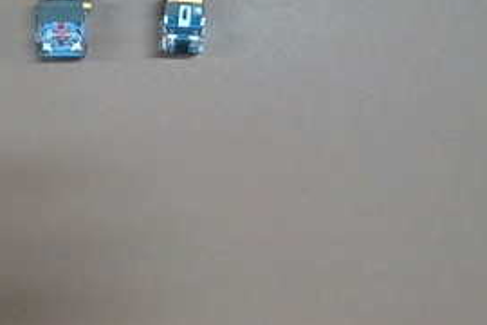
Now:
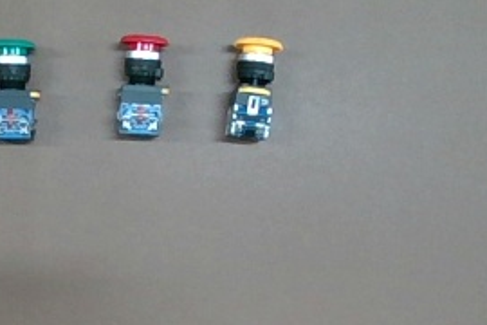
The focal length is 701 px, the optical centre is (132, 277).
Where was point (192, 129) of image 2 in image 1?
[121, 45]
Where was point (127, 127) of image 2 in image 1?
[47, 49]
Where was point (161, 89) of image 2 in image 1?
[82, 3]
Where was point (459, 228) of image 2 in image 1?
[415, 137]
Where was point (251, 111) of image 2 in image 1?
[183, 22]
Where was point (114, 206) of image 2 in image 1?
[44, 137]
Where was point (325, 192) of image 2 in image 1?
[271, 107]
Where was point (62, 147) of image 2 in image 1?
out of view
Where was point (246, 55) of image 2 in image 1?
out of view
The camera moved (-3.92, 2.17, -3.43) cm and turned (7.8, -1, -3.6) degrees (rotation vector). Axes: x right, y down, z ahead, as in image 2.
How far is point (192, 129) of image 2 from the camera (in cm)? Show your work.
In image 1: (121, 45)
Lens distortion: small
Without the rotation = (121, 45) rotated by (-7.8, 1, 3.6) degrees = (145, 147)
Parallax in x = 145 - 192 = -47 px
Pixels from centre = 145 - 132 = 13 px
Depth = (focal length * move right - pixels from centre * move ahead) / parallax = (701 * (-3.92) - 13 * (-3.43)) / (-47) = (-2747.92 - (-44.59)) / (-47) = -2703.33 / (-47) = 57.5 cm
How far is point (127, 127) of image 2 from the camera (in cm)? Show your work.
In image 1: (47, 49)
Lens distortion: small
Without the rotation = (47, 49) rotated by (-7.8, 1, 3.6) degrees = (73, 147)
Parallax in x = 73 - 127 = -54 px
Pixels from centre = 73 - 132 = -59 px
Depth = (focal length * move right - pixels from centre * move ahead) / parallax = (701 * (-3.92) - (-59) * (-3.43)) / (-54) = (-2747.92 - 202.37) / (-54) = -2950.29 / (-54) = 54.6 cm
